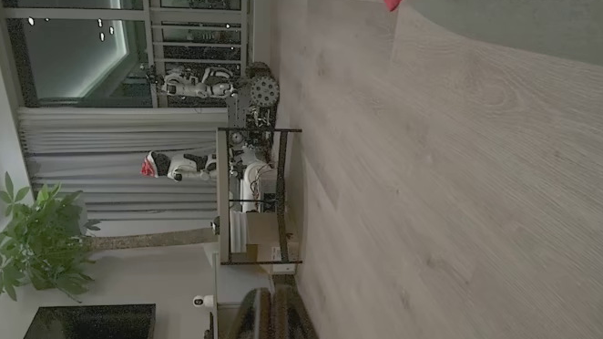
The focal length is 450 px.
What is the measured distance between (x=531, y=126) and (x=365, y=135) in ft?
2.586

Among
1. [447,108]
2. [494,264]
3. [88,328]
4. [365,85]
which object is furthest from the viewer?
[88,328]

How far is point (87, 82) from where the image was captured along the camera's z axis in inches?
153.96

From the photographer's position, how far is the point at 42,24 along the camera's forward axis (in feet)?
11.977

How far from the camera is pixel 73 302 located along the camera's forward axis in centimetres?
292.6

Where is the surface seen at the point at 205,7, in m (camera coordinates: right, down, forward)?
(-0.793, -1.312, 3.882)

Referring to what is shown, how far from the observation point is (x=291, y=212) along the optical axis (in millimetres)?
2893

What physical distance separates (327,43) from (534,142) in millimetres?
1385

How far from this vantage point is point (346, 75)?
1.735m

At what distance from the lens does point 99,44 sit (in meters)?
3.814

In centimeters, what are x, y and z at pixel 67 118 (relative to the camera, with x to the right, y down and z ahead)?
(-196.6, -42.4, 378.4)

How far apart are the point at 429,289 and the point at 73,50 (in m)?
3.710

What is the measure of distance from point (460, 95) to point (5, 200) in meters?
4.091

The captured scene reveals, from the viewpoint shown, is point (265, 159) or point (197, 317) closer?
point (197, 317)

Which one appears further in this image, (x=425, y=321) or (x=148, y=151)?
(x=148, y=151)

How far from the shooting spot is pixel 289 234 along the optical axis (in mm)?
2644

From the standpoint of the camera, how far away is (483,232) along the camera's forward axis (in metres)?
0.865

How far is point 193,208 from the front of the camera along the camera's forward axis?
406.8 cm

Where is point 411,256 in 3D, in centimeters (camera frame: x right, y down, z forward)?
(28.0, 22.5, 116.9)

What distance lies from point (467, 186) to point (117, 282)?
2821 millimetres

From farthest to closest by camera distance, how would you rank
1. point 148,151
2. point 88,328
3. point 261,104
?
point 148,151 → point 261,104 → point 88,328

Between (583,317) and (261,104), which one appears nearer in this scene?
(583,317)

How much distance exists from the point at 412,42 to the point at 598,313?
772 mm
